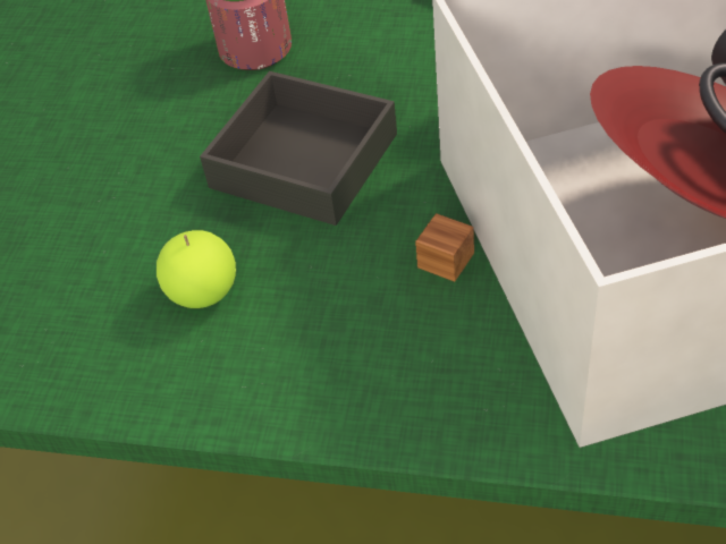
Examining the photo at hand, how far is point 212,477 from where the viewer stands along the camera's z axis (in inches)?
55.98

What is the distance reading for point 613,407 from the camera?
0.678 m

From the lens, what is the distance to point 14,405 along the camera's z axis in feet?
2.536

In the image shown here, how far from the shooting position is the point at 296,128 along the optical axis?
0.941 m

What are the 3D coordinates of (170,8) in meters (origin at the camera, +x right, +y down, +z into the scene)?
(-0.201, -0.275, 1.089)

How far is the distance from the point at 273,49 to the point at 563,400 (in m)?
0.464

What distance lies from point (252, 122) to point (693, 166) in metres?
0.389

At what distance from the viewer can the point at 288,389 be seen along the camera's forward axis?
0.759 meters

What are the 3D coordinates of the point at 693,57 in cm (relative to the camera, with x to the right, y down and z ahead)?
(28.0, -18.2, 88.3)

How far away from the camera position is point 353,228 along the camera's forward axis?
858 mm

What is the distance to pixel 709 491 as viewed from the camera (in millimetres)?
676

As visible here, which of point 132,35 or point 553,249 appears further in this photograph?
point 132,35

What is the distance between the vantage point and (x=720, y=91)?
821 mm

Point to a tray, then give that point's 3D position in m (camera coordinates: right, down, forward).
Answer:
(301,146), at (-0.055, -0.111, 0.925)

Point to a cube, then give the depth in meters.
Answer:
[445, 247], 0.791 meters

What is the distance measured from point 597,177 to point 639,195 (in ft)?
0.127

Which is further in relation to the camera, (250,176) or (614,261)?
(250,176)

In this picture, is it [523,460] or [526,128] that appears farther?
[526,128]

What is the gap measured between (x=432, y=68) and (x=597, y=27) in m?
0.195
